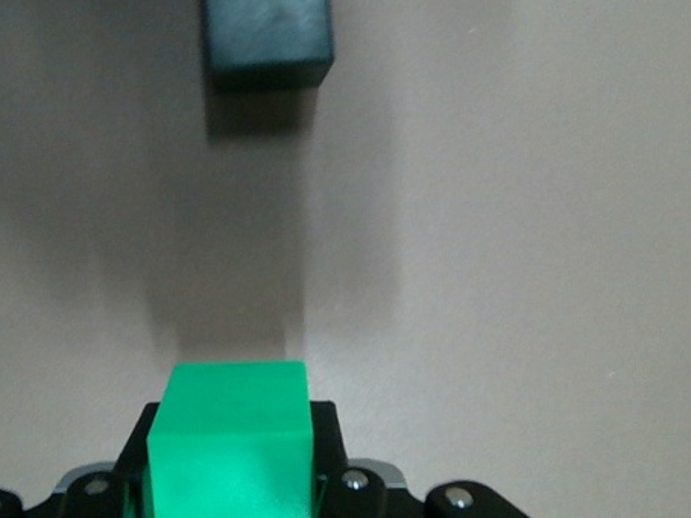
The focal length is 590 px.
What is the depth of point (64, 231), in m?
0.192
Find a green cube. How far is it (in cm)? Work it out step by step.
Pixel: (236, 483)
Opposite edges: (148, 470), (312, 466)
Apparent size = √((312 - 148)² + (470 - 466)²) = 164 px
Actual size ≈ 3.3 cm
Depth = focal length · actual size / apparent size = 590 · 3.3 / 164 = 11.9 cm
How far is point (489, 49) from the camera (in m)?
0.196
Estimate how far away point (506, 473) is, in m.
0.203
